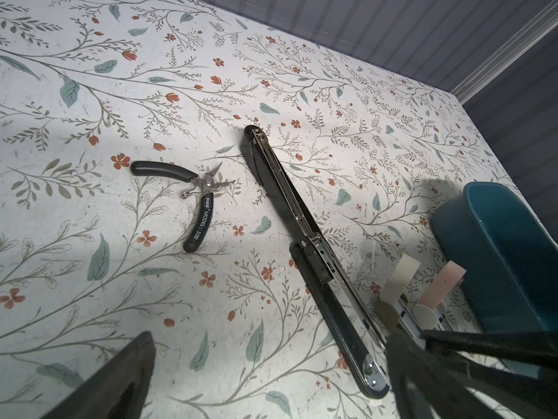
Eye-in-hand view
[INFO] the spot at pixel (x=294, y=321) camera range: 22 centimetres
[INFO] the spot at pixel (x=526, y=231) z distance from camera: 38 centimetres
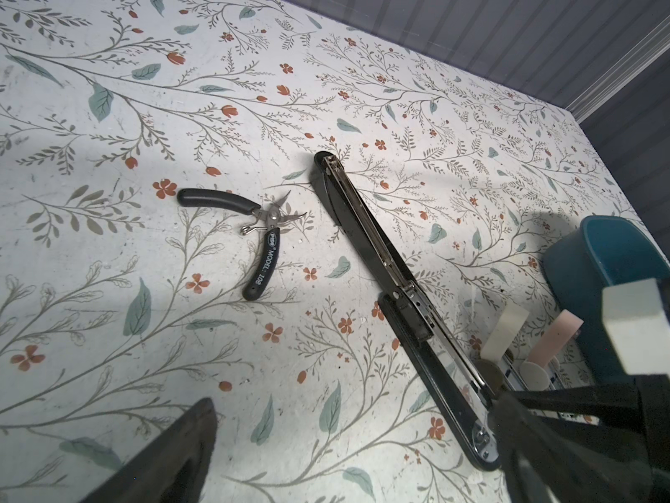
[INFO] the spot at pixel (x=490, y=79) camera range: 61 centimetres
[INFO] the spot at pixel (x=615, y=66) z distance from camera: 61 centimetres
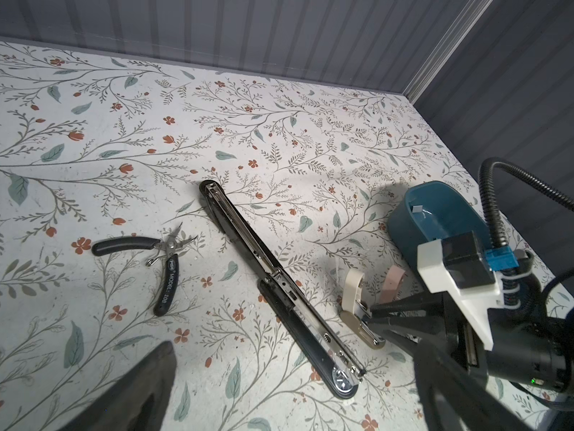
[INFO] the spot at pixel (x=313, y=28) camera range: 55 centimetres
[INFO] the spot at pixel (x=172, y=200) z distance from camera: 32 centimetres
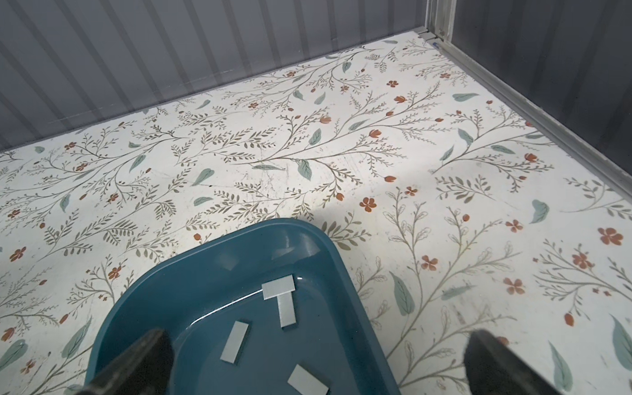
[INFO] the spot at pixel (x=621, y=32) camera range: 29 centimetres
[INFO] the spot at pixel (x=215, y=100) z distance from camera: 49 centimetres
